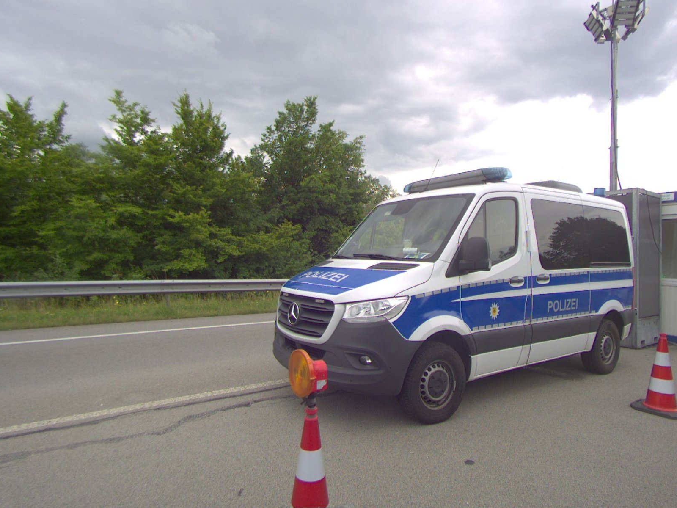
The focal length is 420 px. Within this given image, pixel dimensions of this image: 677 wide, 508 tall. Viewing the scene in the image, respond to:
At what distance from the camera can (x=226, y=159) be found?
58.0 feet

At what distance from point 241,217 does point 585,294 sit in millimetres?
14511

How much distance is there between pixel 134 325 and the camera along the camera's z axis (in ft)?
25.8

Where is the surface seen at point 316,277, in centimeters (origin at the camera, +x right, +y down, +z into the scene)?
(-22, 21, 400)

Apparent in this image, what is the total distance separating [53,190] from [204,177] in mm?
5284

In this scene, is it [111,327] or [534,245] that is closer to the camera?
[534,245]

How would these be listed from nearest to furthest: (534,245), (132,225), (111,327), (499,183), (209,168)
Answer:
(499,183), (534,245), (111,327), (132,225), (209,168)

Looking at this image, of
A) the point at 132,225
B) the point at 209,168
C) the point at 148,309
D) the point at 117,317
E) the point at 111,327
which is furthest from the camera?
the point at 209,168

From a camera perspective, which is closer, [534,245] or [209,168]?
[534,245]

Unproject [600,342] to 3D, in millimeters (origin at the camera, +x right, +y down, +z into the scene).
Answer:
(3421, 1114, 5455)

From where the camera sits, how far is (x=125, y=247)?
16627mm

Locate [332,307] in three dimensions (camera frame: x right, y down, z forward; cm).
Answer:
(-5, 44, 358)

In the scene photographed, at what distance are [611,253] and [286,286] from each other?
177 inches

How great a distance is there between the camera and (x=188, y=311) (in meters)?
9.60

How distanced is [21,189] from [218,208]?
326 inches

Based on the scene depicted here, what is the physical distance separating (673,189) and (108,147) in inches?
636

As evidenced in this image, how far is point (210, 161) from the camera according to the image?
16.9m

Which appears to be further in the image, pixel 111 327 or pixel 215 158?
pixel 215 158

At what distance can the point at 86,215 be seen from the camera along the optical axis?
523 inches

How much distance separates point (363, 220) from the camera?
17.9ft

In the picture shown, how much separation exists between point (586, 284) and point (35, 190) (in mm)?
14931

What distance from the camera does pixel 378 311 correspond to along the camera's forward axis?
3.63 meters

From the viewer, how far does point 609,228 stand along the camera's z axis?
5.82 m
